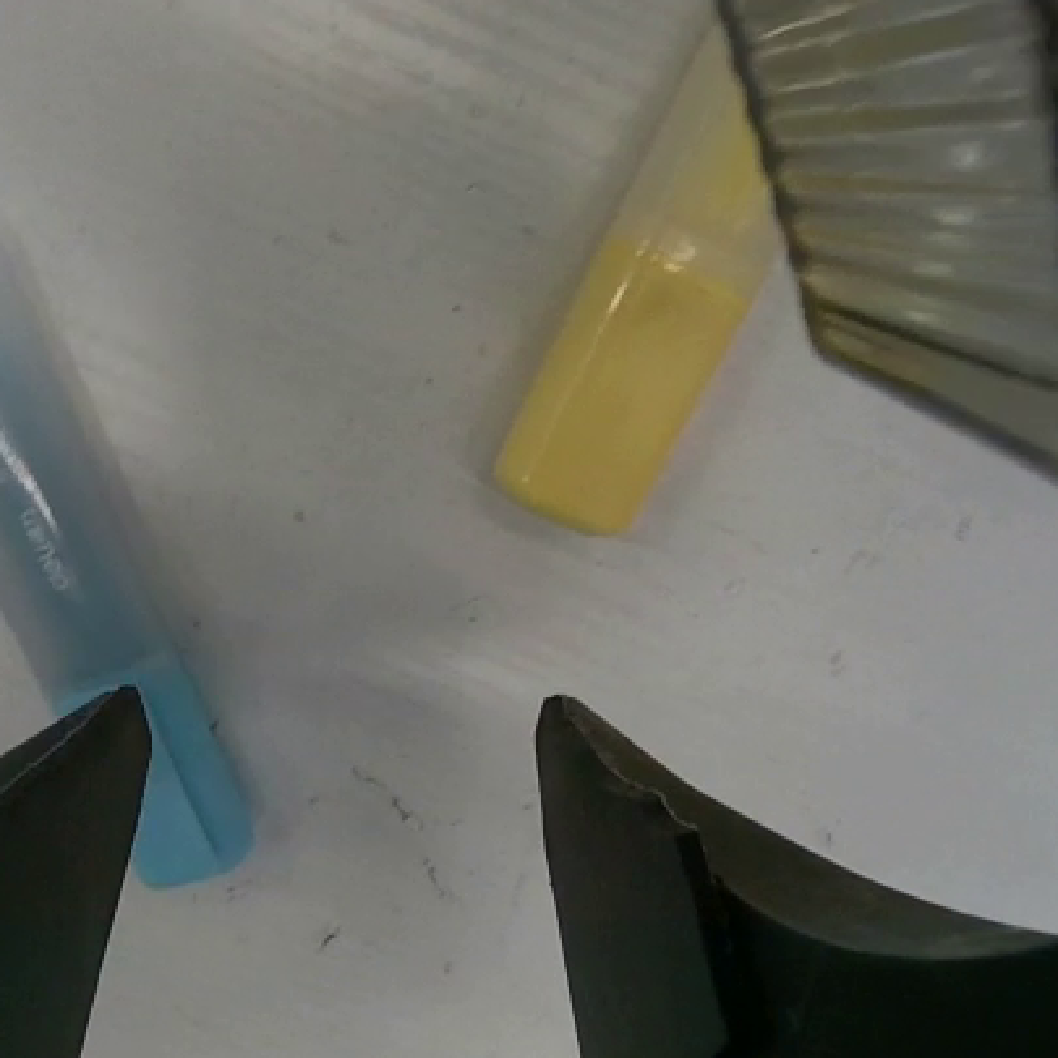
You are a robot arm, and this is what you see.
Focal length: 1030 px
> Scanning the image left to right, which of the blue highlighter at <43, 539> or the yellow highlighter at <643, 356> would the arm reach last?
The yellow highlighter
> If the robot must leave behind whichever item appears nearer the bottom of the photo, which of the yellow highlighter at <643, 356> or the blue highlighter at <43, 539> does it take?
The yellow highlighter
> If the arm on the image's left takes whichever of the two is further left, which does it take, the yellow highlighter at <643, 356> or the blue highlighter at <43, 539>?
The blue highlighter
